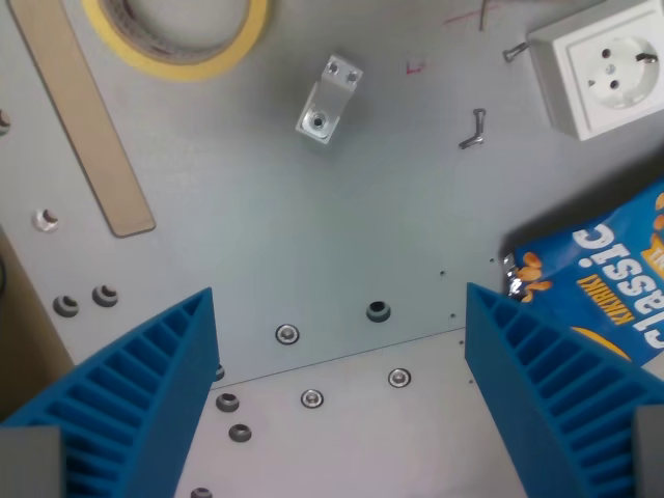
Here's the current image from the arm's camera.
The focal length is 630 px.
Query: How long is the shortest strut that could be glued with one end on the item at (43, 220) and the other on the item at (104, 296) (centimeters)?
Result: 4.9 cm.
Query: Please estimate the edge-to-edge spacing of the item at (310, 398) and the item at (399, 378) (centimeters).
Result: 5.4 cm.
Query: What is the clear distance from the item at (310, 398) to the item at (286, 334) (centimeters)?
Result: 4.4 cm.
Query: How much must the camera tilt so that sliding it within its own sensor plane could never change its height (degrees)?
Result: 23°.
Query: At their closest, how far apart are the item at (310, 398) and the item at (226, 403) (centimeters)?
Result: 4.9 cm.
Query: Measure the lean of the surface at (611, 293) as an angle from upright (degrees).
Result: 87°.
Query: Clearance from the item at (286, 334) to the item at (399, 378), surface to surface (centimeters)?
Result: 7.7 cm.
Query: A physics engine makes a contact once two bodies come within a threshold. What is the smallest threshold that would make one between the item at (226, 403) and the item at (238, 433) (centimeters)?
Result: 1.3 cm.
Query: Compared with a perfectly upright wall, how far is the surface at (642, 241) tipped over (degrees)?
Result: 71°.
